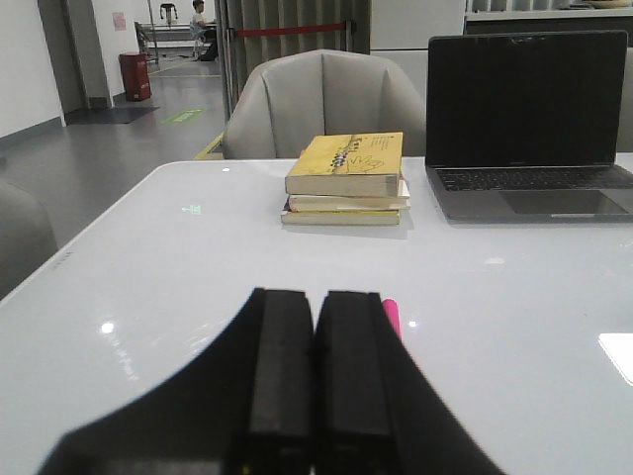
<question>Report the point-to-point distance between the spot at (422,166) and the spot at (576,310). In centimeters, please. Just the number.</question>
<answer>44.3</answer>
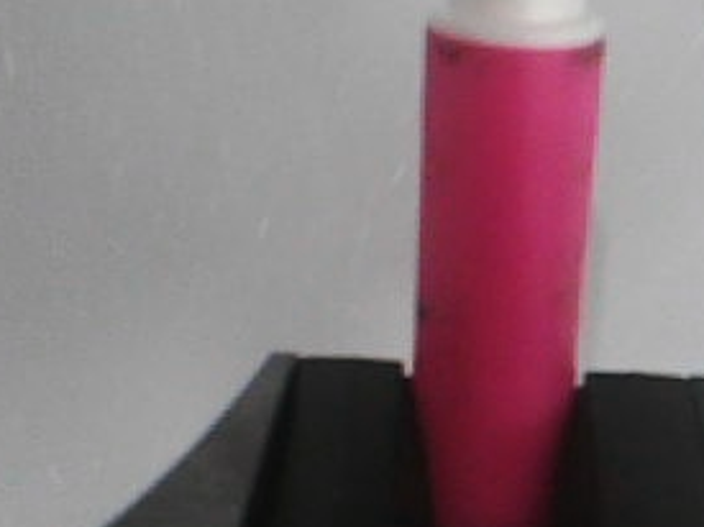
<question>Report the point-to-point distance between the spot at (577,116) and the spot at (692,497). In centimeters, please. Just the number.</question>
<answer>3.0</answer>
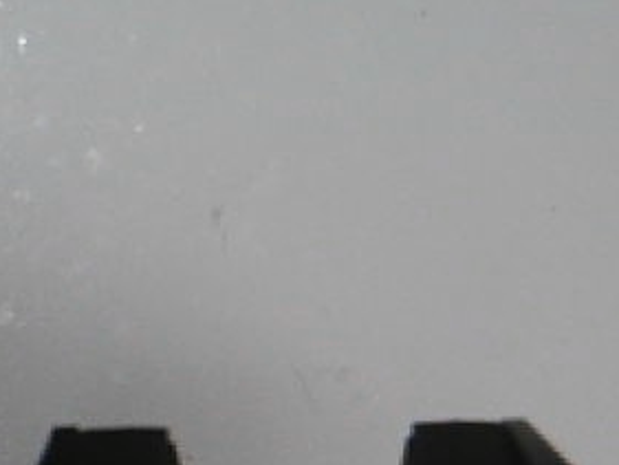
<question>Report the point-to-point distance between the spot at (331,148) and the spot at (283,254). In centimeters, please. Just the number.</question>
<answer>4.1</answer>
